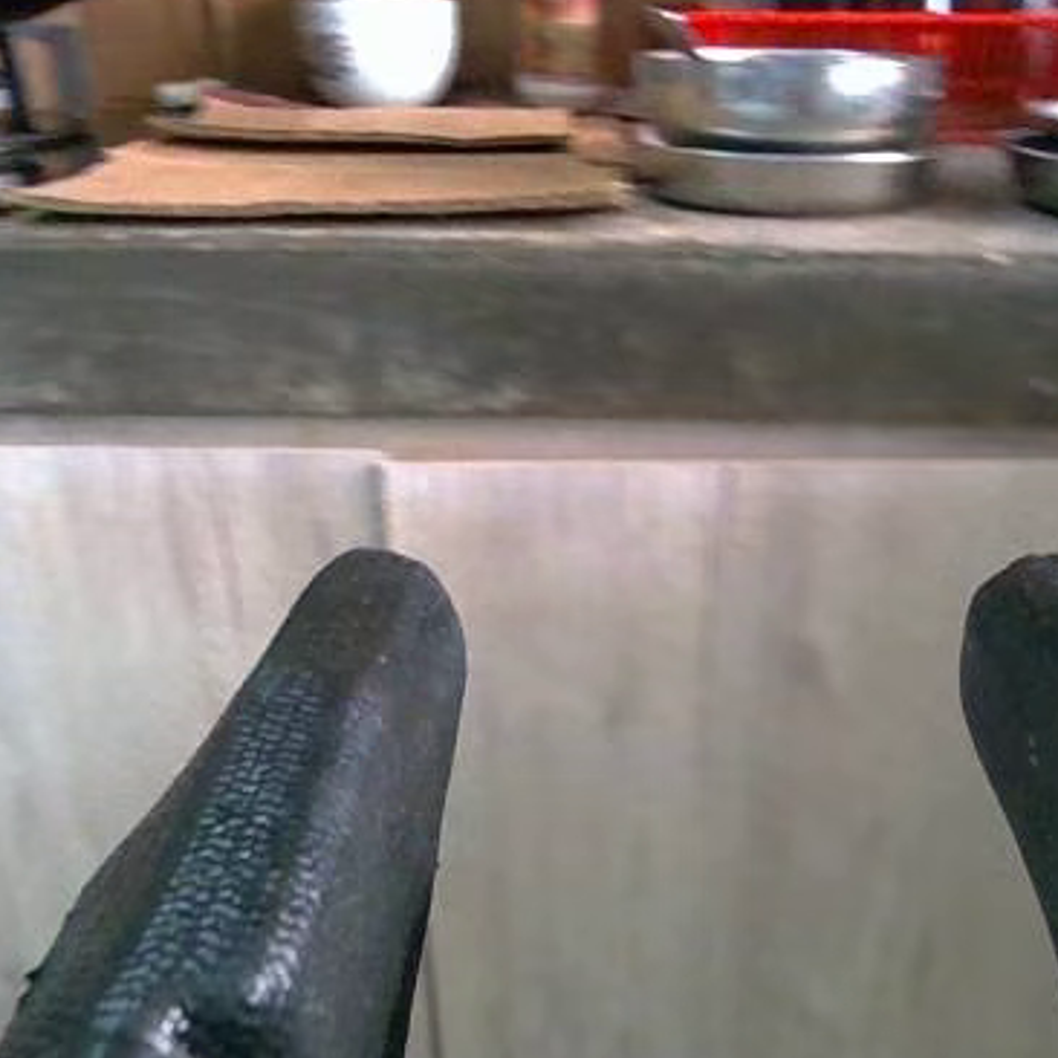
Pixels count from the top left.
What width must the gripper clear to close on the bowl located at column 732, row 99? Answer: 42 mm
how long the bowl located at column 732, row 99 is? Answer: 137 mm
